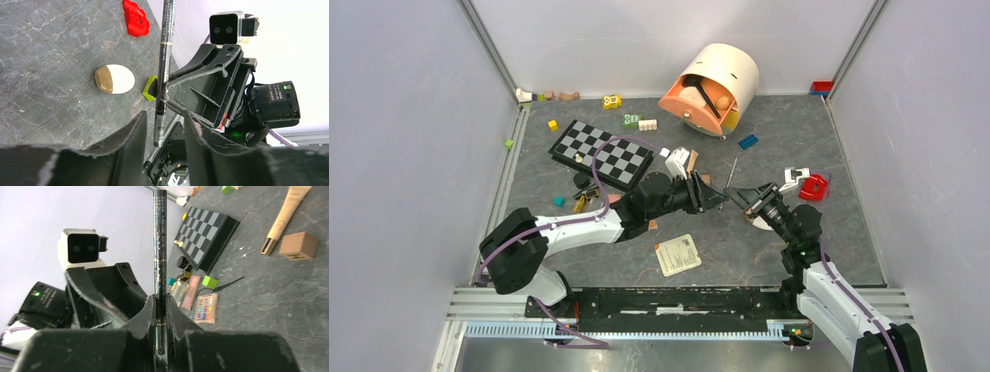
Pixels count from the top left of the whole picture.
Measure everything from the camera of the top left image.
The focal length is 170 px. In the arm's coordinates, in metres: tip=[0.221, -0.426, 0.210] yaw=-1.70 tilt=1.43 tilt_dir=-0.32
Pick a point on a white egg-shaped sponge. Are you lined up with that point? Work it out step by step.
White egg-shaped sponge: at (114, 79)
Spot straight below the gripper: (63, 140)
Error right in the image ≈ 0.055 m
Error up in the image ≈ 0.123 m
Image right, in the arm's axes = (cos(yaw), sin(yaw)) = (cos(-1.70), sin(-1.70)) = (-0.129, -0.992)
Image up, in the arm's axes = (-sin(yaw), cos(yaw)) = (0.992, -0.129)
Move = error right × image right + error up × image up = 0.055 × (-0.129, -0.992) + 0.123 × (0.992, -0.129) = (0.115, -0.070) m
Target = tip + move = (0.221, -0.426) + (0.115, -0.070) = (0.336, -0.496) m
Distance to move = √(0.115² + (-0.070)²) = 0.135 m
Lined up (within 0.02 m)? 0.135 ≥ 0.02, so no
